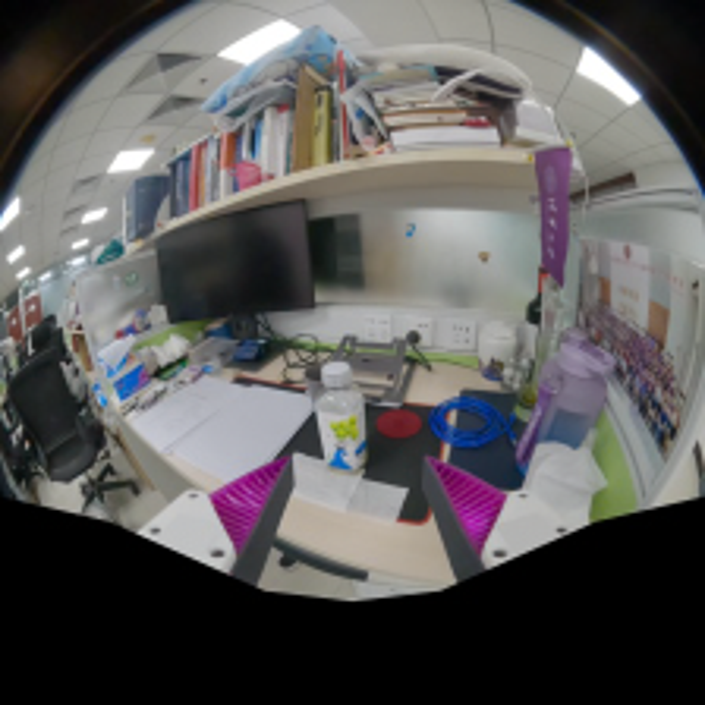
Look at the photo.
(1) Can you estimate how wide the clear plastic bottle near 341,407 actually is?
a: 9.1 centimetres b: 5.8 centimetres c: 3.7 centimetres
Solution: b
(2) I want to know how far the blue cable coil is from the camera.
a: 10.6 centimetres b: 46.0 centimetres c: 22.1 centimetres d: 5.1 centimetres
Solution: b
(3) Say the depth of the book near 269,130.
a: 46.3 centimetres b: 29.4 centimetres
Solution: a
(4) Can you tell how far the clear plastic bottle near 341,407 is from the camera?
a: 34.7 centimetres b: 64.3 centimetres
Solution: a
